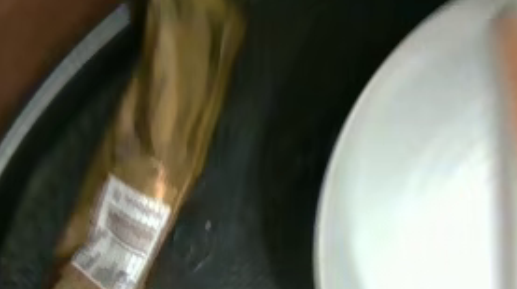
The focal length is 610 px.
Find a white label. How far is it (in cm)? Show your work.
Location: (131, 215)
Opposite edges: (97, 282), (142, 194)
Size in the image = √((142 − 97)² + (282 − 194)²) = 99 px
Real size ≈ 2.9 cm
Distance = focal length × real size / size in the image = 610 × 2.9 / 99 = 17.9 cm
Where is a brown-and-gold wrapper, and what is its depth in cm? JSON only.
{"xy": [148, 165], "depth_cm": 17.8}
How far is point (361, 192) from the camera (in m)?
0.22
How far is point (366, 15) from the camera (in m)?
0.22
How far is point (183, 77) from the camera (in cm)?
18.2
